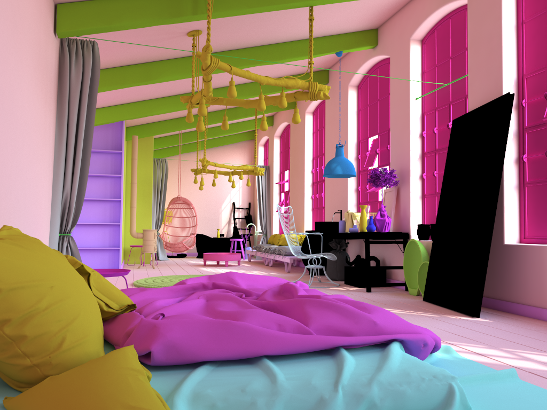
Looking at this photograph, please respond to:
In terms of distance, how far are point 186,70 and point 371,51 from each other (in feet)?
10.3

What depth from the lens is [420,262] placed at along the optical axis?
630 centimetres

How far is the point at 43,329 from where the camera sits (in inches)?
66.9

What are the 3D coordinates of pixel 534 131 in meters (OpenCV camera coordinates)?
(2.69, -0.82, 4.87)

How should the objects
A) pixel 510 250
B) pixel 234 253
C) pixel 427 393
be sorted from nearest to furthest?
pixel 427 393, pixel 510 250, pixel 234 253

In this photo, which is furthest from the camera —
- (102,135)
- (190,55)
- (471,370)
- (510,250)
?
(102,135)

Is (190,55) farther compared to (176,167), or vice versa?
(176,167)

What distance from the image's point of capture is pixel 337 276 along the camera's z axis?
782 centimetres

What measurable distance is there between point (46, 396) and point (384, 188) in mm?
15010

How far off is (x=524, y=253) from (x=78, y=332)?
171 inches

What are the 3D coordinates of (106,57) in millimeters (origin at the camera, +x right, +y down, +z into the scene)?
(-2164, -1972, 6121)

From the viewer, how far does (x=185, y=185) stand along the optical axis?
14.9m

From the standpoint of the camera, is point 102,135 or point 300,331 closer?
point 300,331

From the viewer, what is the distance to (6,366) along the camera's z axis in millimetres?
1688

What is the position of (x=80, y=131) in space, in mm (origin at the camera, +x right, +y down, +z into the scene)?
(-1920, -787, 4724)

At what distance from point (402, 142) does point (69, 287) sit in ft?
19.1

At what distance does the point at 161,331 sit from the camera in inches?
77.3

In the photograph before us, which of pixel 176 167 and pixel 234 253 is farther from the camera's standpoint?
pixel 176 167

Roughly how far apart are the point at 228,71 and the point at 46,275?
3.40 m

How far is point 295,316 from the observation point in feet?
8.01

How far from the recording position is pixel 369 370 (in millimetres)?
2037

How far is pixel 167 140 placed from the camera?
12670 mm

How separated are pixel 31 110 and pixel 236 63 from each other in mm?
3913
